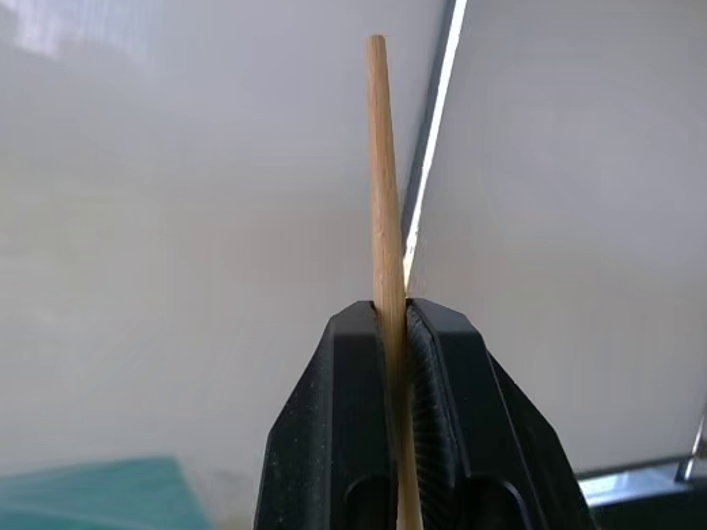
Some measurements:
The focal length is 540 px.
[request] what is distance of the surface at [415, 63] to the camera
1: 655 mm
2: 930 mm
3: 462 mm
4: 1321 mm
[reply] 1
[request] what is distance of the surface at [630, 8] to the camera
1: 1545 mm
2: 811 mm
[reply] 2
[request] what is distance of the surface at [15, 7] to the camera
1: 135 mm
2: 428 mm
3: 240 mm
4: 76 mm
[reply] 2
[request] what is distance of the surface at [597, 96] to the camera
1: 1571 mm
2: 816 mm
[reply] 2
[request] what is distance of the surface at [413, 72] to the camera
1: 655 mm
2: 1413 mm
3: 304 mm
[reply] 1
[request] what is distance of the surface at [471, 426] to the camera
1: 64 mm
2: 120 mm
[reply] 1
